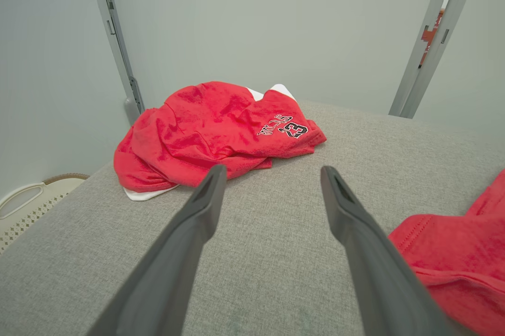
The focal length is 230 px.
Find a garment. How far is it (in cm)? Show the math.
Pixel: (227, 125)
Endpoints: (114, 155), (300, 110)
Size in the image = √((300 − 114)² + (155 − 110)²) = 191 px
True size ≈ 24.2 cm
Distance from the camera = focal length × true size ÷ size in the image = 230 × 24.2 ÷ 191 = 29.1 cm
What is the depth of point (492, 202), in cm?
21.2
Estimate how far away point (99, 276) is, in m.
0.18
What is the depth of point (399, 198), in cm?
24.0
